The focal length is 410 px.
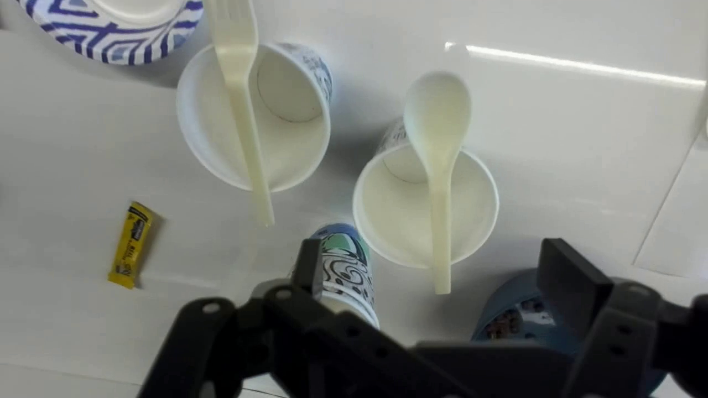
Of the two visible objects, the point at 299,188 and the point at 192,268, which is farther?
the point at 192,268

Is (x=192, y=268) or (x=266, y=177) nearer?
(x=266, y=177)

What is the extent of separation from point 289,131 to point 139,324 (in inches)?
12.70

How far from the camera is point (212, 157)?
0.247 metres

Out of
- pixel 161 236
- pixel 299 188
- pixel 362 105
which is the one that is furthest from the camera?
pixel 161 236

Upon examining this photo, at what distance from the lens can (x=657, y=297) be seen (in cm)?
11.3

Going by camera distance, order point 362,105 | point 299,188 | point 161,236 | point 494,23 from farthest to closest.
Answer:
point 161,236 → point 299,188 → point 362,105 → point 494,23

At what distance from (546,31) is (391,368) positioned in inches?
11.79

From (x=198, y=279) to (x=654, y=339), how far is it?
16.67 inches

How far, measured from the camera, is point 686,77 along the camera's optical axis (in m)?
0.303

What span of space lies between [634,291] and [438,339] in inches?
14.06

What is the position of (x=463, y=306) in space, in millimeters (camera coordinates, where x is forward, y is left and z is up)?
(424, -111, -110)

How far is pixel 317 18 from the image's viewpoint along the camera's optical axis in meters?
0.307

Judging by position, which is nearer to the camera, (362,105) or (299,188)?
(362,105)

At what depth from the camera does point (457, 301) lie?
16.59 inches

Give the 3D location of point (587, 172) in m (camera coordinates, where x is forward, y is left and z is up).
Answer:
(0.345, -0.195, 0.025)

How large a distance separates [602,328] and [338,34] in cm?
27.8

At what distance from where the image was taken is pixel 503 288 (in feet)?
1.309

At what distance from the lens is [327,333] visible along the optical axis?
0.090 m

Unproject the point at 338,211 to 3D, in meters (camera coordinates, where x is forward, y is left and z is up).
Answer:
(0.382, 0.017, -0.010)

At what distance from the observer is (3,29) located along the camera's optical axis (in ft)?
1.078

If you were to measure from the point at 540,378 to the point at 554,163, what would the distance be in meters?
0.297

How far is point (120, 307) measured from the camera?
0.466 m
